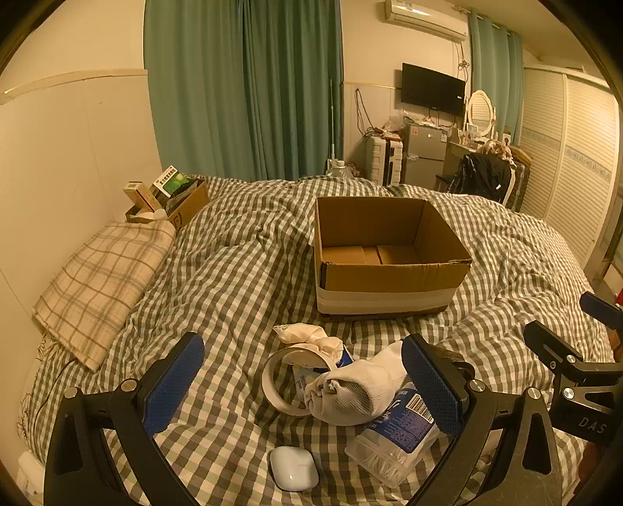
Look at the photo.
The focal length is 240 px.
> Could you estimate how far the grey-checked duvet located at (241, 273) is from the camera? Report lengths in mm. Just the number.
369
> Could you estimate how far the open brown cardboard box located at (389, 269) is from the camera? Report lengths in mm. Just the number.
274
> Could you estimate how far the spot at pixel (398, 86) is from the camera? Report lengths in mm. Just the number.
1750
> Could you estimate how far the rolled white sock located at (351, 389) is from the camera? Report lengths in mm. Just the number.
163
> Could you estimate how far the spot at pixel (242, 426) is from the camera? Report lengths in mm. Just the number.
196
> Could you estimate how far the spot at pixel (276, 248) is from the camera? Report lengths in mm. Just the number.
442
